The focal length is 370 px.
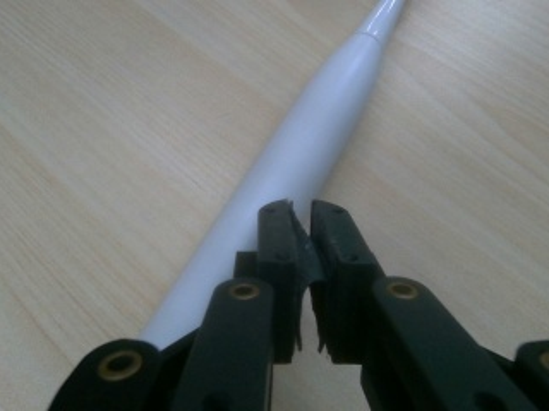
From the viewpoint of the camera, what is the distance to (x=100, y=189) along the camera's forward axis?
0.137m

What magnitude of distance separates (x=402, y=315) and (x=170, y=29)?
16.1 centimetres

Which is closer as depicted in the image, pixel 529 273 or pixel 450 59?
pixel 529 273

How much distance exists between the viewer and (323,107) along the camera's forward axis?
0.468 ft

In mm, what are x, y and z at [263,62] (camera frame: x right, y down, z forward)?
(-5, -64, 166)

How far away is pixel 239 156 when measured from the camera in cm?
14.7

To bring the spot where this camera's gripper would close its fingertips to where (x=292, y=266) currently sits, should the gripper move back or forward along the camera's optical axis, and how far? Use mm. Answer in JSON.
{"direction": "back", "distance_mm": 38}

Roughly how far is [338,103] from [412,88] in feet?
0.148

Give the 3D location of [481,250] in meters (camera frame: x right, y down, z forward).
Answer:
(0.077, 0.017, 0.140)

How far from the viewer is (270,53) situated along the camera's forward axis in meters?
0.168

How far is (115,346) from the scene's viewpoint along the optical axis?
0.059 metres

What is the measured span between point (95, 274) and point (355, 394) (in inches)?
3.73

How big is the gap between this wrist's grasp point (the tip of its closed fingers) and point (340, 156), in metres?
0.050

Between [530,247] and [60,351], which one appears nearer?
[60,351]

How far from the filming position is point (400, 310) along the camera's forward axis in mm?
64

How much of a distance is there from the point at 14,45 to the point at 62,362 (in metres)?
0.136

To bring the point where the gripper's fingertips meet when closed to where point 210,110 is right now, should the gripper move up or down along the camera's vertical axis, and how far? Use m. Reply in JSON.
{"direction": "up", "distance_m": 0.046}

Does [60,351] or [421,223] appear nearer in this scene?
[60,351]

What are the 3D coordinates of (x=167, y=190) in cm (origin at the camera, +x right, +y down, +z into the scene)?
(-4.0, -0.6, 13.9)

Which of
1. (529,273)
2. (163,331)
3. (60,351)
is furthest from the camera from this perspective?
(529,273)

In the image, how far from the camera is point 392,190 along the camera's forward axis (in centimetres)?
14.7

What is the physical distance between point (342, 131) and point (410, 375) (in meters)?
0.104

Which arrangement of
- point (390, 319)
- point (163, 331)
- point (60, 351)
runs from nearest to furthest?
point (390, 319), point (163, 331), point (60, 351)

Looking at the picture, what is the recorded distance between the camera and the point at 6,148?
141 mm

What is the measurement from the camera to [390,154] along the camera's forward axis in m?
0.153

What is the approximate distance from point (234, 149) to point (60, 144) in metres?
0.068

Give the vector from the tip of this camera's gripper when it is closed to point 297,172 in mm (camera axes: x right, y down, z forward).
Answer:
(1, -17, 4)
